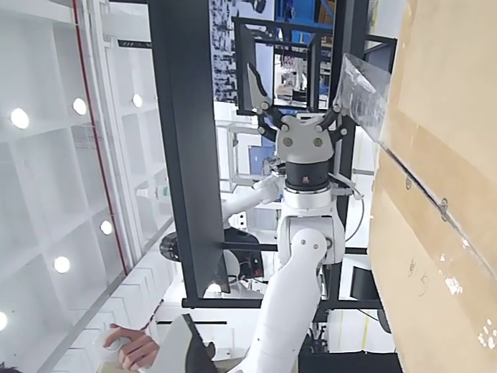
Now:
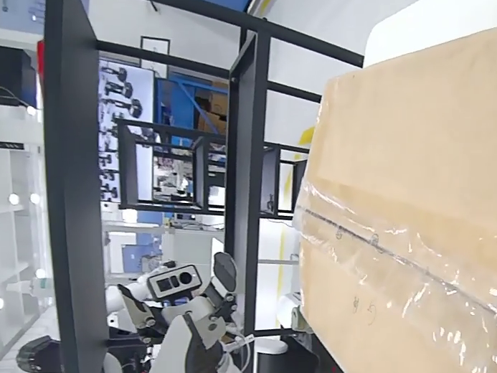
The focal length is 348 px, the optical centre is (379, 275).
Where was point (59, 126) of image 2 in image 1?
[166, 33]
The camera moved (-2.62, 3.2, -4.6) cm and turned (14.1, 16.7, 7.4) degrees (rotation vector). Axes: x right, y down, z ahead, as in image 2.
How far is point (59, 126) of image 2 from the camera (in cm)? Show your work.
Same point in image 1: (166, 33)
Lens distortion: too large to triangulate
Estimated depth ≈ 54.9 cm
